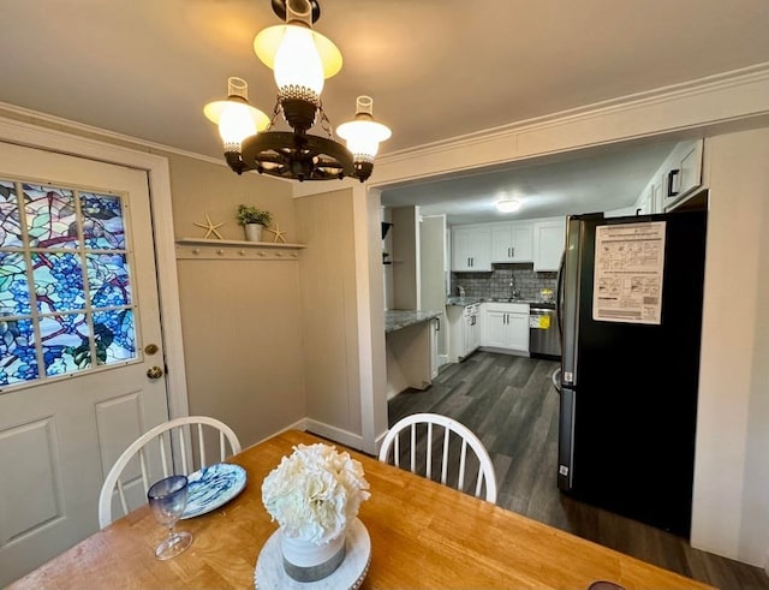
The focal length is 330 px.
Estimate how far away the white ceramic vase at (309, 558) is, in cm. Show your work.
Edge pixels: (281, 554), (345, 554)
True size ~ 14.7 cm
Size in pixels = 345 - 281 = 64 px
Distance from the camera = focal length * true size / size in pixels = 330 * 14.7 / 64 = 75.8 cm
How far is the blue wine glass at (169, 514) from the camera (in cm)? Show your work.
Edge pixels: (166, 477), (170, 558)
True size ~ 22.0 cm
Size in pixels = sqrt((170 - 166)**2 + (558 - 477)**2) = 81 px
Distance from the camera = focal length * true size / size in pixels = 330 * 22.0 / 81 = 89.6 cm
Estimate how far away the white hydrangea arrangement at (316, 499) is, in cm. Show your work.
Edge pixels: (348, 452), (282, 530)
True size ~ 22.6 cm
Size in pixels = sqrt((348 - 282)**2 + (530 - 452)**2) = 102 px
Distance from the camera = focal length * true size / size in pixels = 330 * 22.6 / 102 = 73.1 cm
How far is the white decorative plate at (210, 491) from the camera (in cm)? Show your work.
Edge pixels: (182, 518), (245, 469)
True size ~ 27.3 cm
Size in pixels = sqrt((245 - 182)**2 + (518 - 469)**2) = 80 px
Distance from the camera = focal length * true size / size in pixels = 330 * 27.3 / 80 = 112.6 cm
